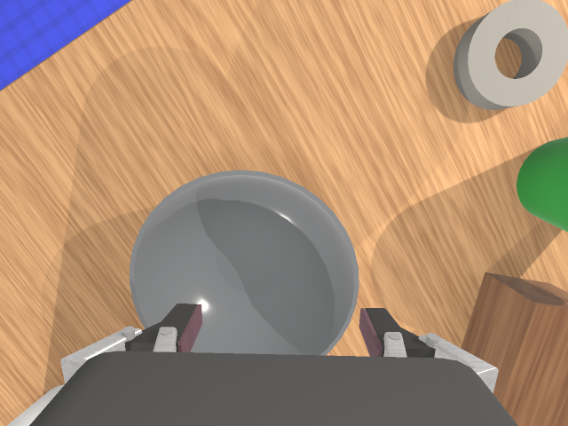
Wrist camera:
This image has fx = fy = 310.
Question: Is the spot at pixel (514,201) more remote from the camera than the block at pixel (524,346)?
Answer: Yes.

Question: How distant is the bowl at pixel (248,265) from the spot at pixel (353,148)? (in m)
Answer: 0.128 m.

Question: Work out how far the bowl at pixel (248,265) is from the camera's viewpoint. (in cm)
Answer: 26.0 cm.

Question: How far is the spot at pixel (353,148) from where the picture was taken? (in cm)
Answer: 24.4 cm.

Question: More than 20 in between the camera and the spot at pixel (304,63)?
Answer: No.

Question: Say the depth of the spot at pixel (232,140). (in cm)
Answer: 24.4 cm.

